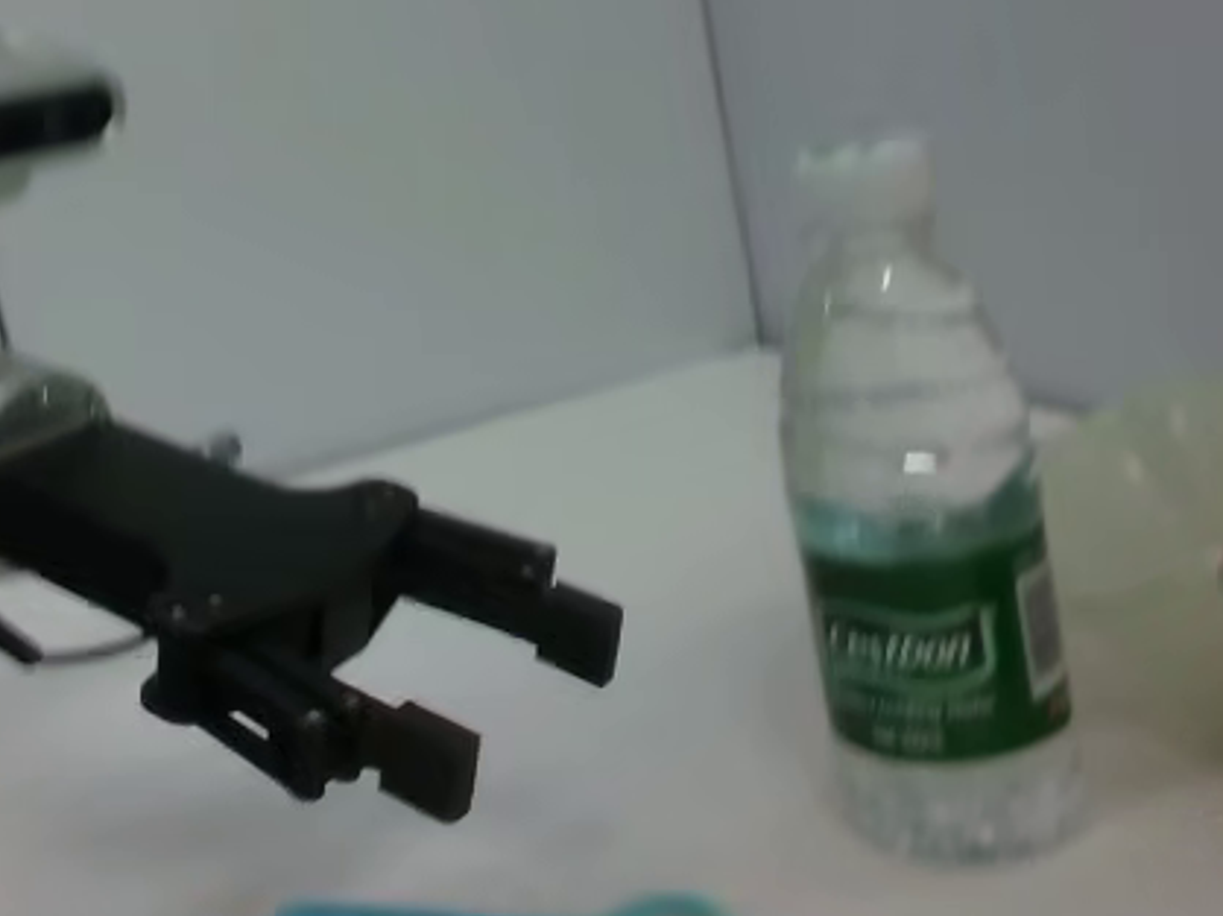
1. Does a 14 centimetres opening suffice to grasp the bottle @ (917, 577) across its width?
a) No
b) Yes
b)
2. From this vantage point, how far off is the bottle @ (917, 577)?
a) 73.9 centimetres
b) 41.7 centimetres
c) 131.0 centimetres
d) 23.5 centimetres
b)
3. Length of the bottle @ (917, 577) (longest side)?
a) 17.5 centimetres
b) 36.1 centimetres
a)
